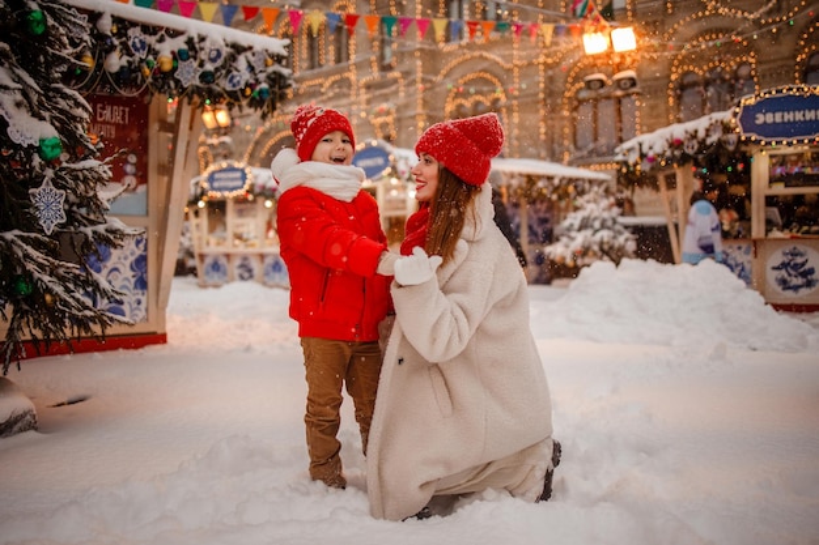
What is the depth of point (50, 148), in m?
3.123
